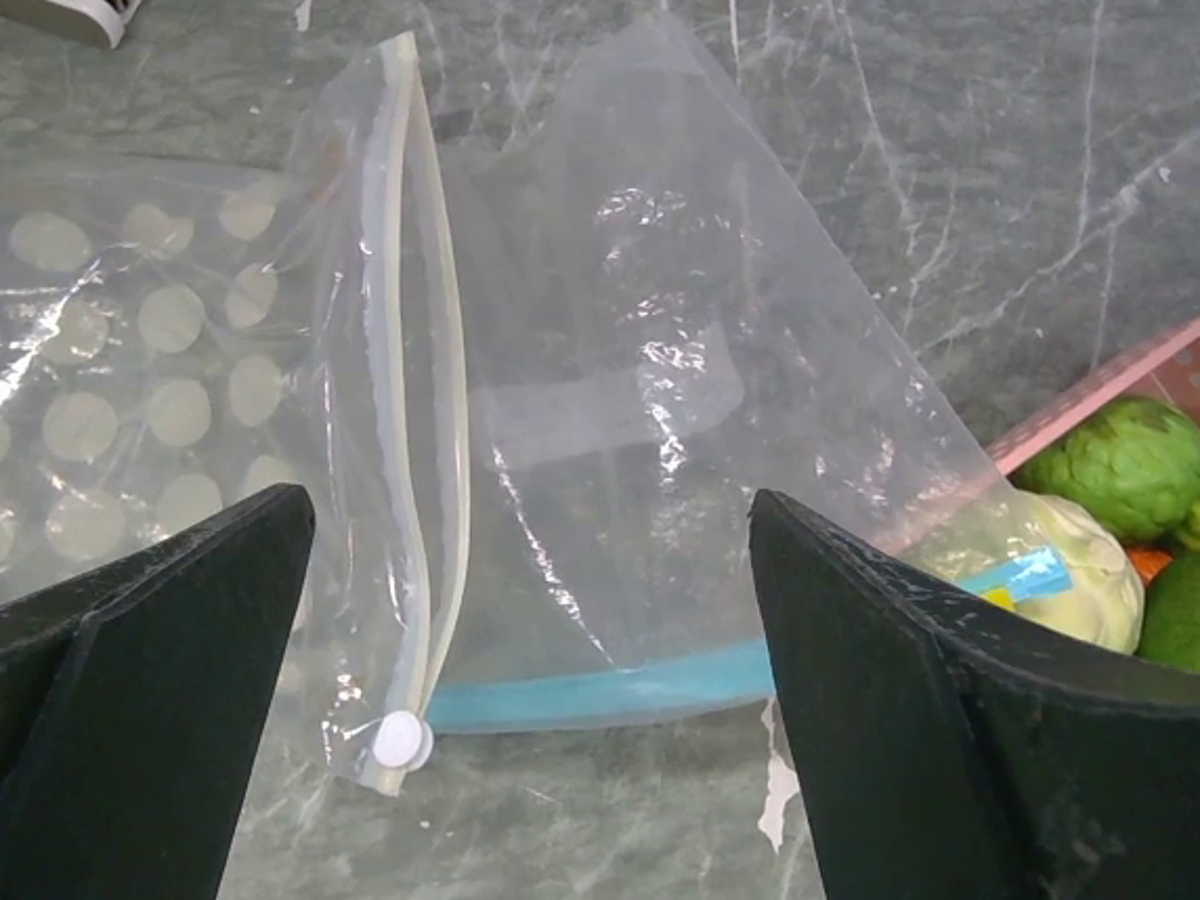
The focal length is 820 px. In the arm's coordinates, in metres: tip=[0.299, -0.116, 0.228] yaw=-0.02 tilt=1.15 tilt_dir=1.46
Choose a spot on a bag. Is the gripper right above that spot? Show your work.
Bag: pixel (131, 340)
Going straight down, the gripper lands at: (472, 586)
Gap right in the image ≈ -0.151 m
Gap up in the image ≈ 0.101 m
Image right, in the arm's axes = (cos(yaw), sin(yaw)) = (cos(-0.02), sin(-0.02)) = (1.000, -0.020)
Image up, in the arm's axes = (-sin(yaw), cos(yaw)) = (0.020, 1.000)
Move = gap right × image right + gap up × image up = -0.151 × (1.000, -0.020) + 0.101 × (0.020, 1.000) = (-0.149, 0.104) m
Target = tip + move = (0.299, -0.116) + (-0.149, 0.104) = (0.150, -0.012) m
Distance to move = √((-0.149)² + 0.104²) = 0.182 m
Lined up (within 0.02 m)? 0.182 ≥ 0.02, so no
